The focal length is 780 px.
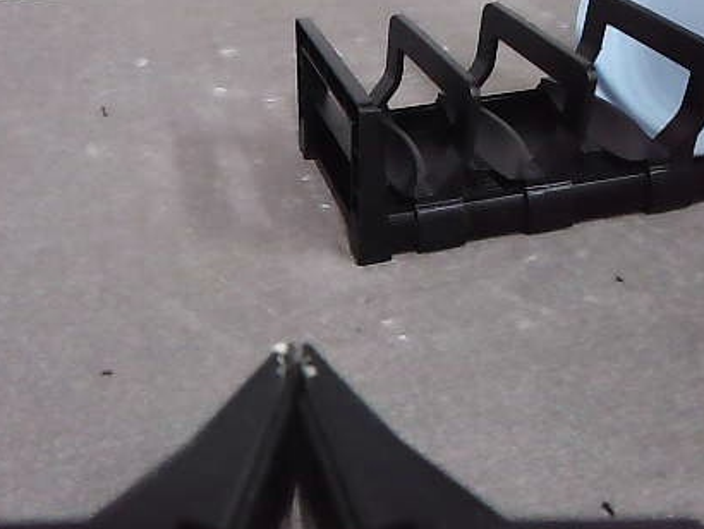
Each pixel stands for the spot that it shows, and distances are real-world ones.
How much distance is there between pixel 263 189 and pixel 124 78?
0.195 m

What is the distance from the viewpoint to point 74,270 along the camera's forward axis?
0.353 meters

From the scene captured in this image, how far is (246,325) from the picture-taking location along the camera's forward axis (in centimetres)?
32.5

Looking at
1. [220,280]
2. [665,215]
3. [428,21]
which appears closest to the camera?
[220,280]

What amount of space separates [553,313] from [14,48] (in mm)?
472

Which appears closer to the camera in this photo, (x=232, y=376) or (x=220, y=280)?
(x=232, y=376)

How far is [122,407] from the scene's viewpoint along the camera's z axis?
0.938 feet

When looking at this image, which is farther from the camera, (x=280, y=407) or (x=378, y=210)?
(x=378, y=210)

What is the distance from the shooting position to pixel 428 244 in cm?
36.7

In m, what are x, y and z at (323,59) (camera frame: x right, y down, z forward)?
(-0.013, -0.097, 0.363)

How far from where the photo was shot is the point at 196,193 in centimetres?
41.2

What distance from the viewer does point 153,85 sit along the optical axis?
1.743ft

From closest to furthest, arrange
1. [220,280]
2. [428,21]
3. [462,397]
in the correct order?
[462,397]
[220,280]
[428,21]

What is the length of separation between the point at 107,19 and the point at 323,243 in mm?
390

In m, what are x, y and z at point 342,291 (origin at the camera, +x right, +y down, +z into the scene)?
(-0.004, 0.012, 0.345)

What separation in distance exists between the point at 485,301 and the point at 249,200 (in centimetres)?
13.8

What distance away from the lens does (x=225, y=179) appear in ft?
1.393

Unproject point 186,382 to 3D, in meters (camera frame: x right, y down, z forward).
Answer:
(-0.063, 0.045, 0.297)

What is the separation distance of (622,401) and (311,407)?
0.216 m

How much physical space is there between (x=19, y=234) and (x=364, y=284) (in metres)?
0.174

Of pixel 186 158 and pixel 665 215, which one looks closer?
pixel 665 215

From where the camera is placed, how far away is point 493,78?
544 mm

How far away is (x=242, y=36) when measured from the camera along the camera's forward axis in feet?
1.994
